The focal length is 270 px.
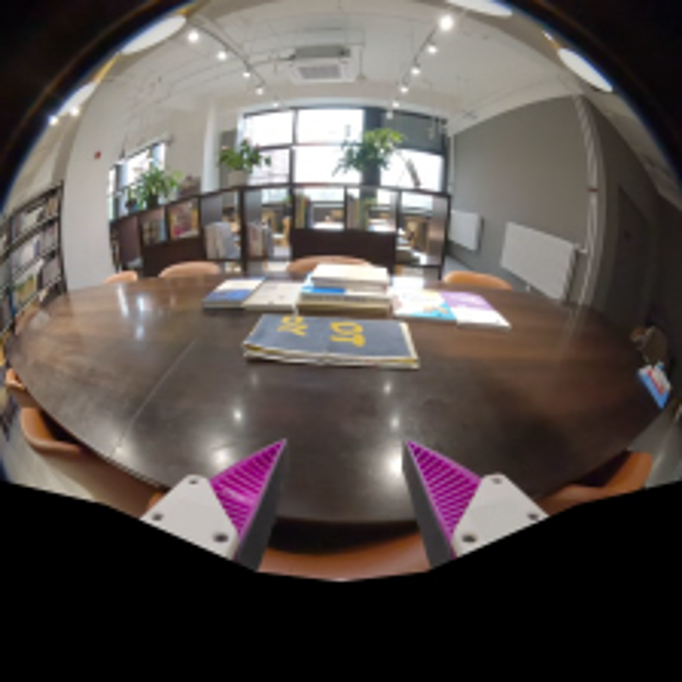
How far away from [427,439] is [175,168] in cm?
722.9

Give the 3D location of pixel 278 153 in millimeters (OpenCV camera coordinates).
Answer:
(-1473, -4360, 4976)

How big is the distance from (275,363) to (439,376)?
1.085ft

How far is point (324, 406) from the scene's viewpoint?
16.84 inches

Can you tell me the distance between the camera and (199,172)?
178.11 inches

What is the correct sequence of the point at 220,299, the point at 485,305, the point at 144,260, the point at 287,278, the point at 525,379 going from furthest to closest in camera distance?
the point at 144,260 → the point at 287,278 → the point at 485,305 → the point at 220,299 → the point at 525,379

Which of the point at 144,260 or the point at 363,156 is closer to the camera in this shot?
the point at 363,156

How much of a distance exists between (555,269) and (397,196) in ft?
6.576

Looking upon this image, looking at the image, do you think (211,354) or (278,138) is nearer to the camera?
(211,354)

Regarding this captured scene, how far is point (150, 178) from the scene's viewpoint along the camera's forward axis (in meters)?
1.498

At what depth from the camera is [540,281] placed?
2.410 metres

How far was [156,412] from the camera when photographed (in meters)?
0.372

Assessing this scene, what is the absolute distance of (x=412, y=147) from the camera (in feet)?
15.609

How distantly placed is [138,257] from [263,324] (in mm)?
2651

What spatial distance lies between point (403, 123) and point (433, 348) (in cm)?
643.6

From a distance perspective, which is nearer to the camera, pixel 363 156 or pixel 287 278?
pixel 287 278

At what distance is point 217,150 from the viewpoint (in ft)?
15.450

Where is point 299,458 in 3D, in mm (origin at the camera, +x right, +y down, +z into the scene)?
(-57, 161, 335)

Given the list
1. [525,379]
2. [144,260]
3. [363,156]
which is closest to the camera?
[525,379]

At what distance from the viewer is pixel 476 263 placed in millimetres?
4281

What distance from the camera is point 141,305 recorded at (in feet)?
2.568

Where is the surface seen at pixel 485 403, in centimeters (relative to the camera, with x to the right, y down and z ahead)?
(26.7, 11.7, 43.4)

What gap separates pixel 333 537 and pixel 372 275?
2.272 ft
